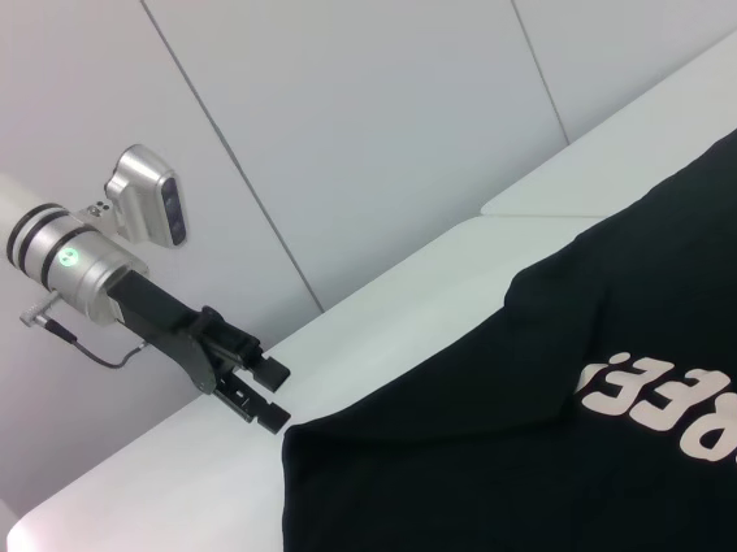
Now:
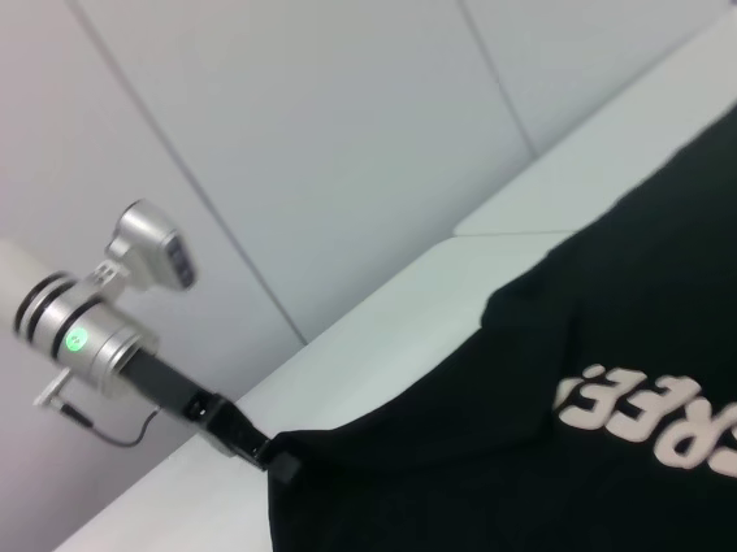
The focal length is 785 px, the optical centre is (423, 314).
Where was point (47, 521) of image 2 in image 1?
[52, 466]
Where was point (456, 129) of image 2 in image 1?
[492, 107]
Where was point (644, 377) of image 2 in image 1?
[671, 367]
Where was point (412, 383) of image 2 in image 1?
[430, 357]
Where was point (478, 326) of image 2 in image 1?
[502, 305]
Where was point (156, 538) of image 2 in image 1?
[161, 490]
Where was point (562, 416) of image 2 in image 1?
[584, 400]
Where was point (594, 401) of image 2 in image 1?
[619, 388]
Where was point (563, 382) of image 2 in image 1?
[587, 367]
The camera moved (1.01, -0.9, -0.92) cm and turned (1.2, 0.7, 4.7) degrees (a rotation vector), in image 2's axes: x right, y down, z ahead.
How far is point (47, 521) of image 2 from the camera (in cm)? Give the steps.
Same point in image 1: (52, 466)
Lens distortion: small
With the camera's turn undone = (52, 466) rotated by (-1.2, -0.7, -4.7) degrees = (53, 515)
Shift in x = 53 - 47 = 6 px, too small to triangulate
Depth by eye ≈ 85.1 cm
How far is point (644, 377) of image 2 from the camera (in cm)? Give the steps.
Same point in image 1: (671, 367)
Lens distortion: small
With the camera's turn undone = (671, 367) rotated by (-1.2, -0.7, -4.7) degrees = (665, 363)
Shift in x = 665 - 644 = 21 px
Pixels from centre = 665 - 423 = 242 px
Depth = (focal length · move right - pixels from centre · move ahead) / shift = (785 · 1.01 - 242 · (-0.92)) / 21 = (792.85 - (-222.64)) / 21 = 1015.49 / 21 = 48.4 cm
